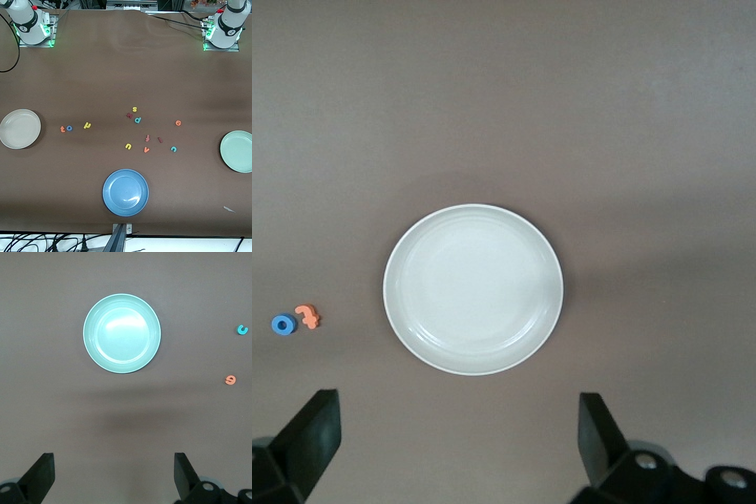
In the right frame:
how far ahead along the gripper direction is the beige plate at pixel <472, 289>
Measure in m. Tell me briefly. I'd say 0.305 m.
